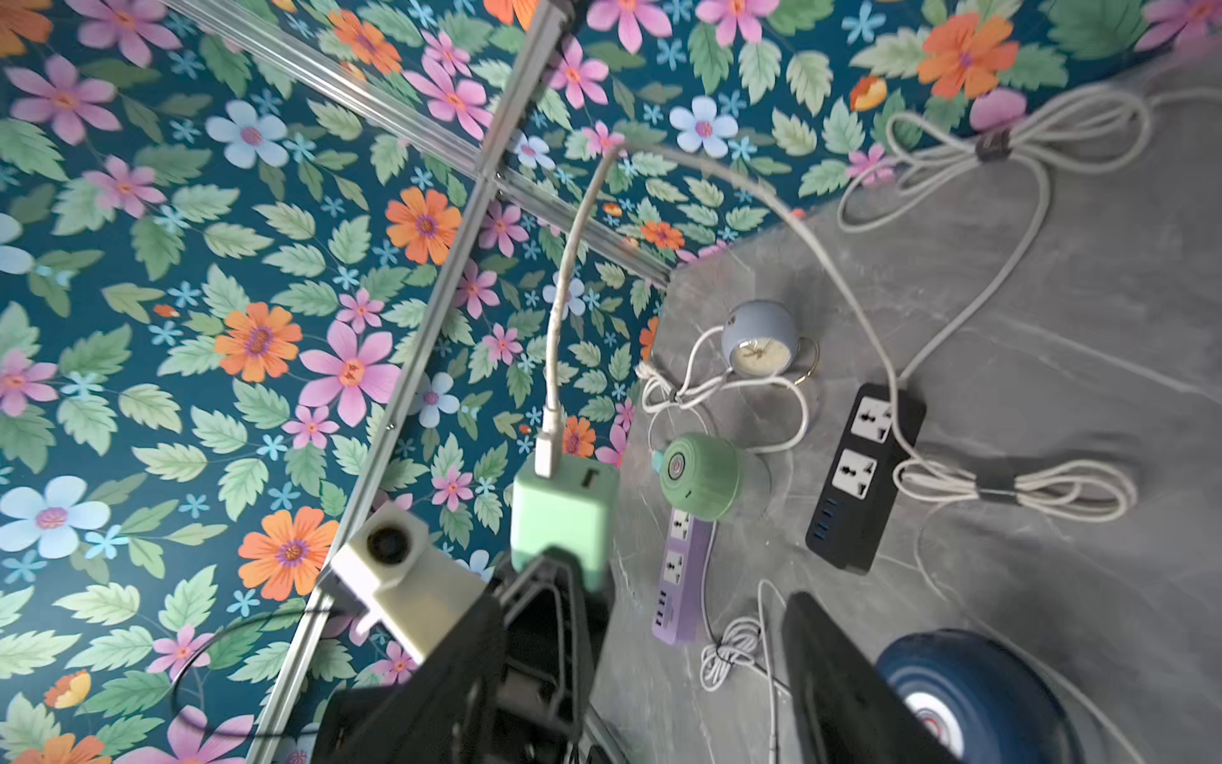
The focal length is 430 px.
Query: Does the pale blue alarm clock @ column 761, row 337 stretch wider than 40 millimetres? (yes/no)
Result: Yes.
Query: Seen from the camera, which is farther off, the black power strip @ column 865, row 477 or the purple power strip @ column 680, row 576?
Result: The purple power strip is deeper.
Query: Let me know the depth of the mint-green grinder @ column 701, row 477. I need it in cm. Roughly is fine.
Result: Approximately 44 centimetres.
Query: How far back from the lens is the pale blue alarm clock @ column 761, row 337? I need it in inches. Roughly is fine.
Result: I'd say 18 inches.
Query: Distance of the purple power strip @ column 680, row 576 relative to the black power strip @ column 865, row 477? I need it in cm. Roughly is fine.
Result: Around 26 centimetres, point to point.
